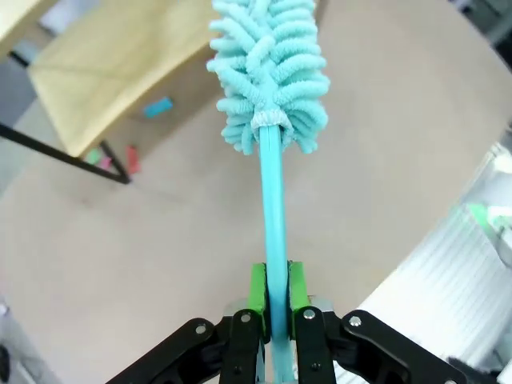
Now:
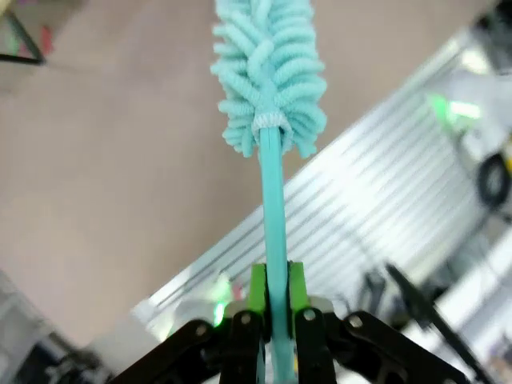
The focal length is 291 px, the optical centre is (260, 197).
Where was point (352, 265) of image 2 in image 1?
hidden
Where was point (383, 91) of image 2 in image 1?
[441, 212]
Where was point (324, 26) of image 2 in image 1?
[391, 161]
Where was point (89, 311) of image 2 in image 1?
out of view
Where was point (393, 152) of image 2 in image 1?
[445, 263]
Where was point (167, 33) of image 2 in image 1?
[258, 170]
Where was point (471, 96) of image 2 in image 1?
[506, 196]
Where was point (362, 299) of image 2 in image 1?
out of view
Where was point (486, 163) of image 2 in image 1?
out of view
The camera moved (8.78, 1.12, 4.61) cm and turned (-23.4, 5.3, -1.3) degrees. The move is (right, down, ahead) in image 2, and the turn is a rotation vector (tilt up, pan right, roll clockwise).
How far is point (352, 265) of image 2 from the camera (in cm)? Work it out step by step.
In image 1: hidden, so can't triangulate
Depth ≈ 64.1 cm
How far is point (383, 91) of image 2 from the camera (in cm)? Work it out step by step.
In image 1: (441, 212)
Lens distortion: too large to triangulate
Depth ≈ 39.4 cm
